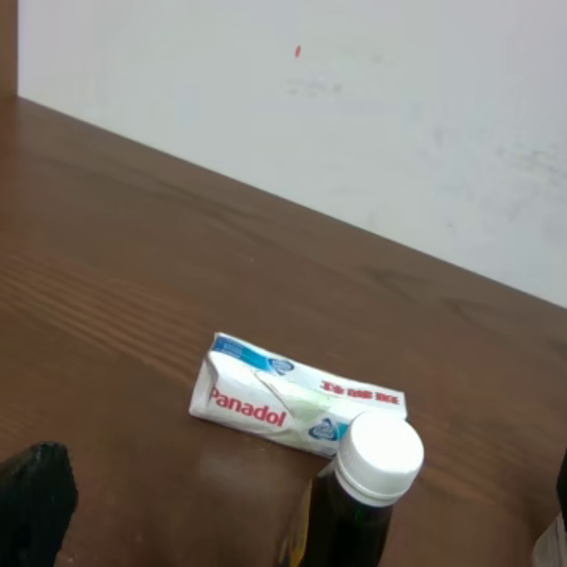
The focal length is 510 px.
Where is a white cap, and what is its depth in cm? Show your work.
Location: (380, 457)
Edges: (357, 500), (399, 417)
Apparent span = sqrt((399 - 357)**2 + (500 - 417)**2) = 93 px
Actual span ~ 3.4 cm
Depth = focal length * actual span / apparent span = 510 * 3.4 / 93 = 18.6 cm
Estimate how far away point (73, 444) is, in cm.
27.8
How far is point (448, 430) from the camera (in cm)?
37.3
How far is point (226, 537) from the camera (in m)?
0.258
